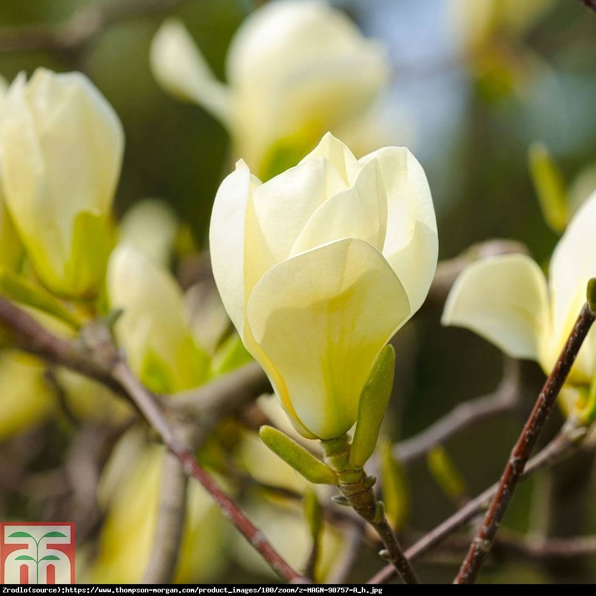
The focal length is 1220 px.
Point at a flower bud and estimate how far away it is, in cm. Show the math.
Pixel: (154, 323)
Endpoints: (119, 245), (182, 390)
Size in the image = √((182 - 119)² + (390 - 245)²) = 158 px
True size ≈ 5.9 cm
Distance = focal length × true size / size in the image = 1220 × 5.9 / 158 = 45.6 cm
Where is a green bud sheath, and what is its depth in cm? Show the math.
Pixel: (372, 407)
Endpoints: (356, 467), (389, 345)
Size in the image = √((389 - 356)² + (467 - 345)²) = 126 px
True size ≈ 3.1 cm
Distance = focal length × true size / size in the image = 1220 × 3.1 / 126 = 30.0 cm
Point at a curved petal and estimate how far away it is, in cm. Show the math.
Pixel: (325, 328)
Endpoints: (307, 428), (347, 238)
Size in the image = √((347 - 307)² + (428 - 238)²) = 194 px
True size ≈ 4.8 cm
Distance = focal length × true size / size in the image = 1220 × 4.8 / 194 = 30.2 cm
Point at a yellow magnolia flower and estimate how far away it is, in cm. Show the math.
Pixel: (324, 272)
Endpoints: (300, 432), (345, 148)
Size in the image = √((345 - 300)² + (432 - 148)²) = 288 px
True size ≈ 7.1 cm
Distance = focal length × true size / size in the image = 1220 × 7.1 / 288 = 30.1 cm
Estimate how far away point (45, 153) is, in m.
0.395
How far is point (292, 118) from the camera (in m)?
0.567
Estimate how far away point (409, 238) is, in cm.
30.9
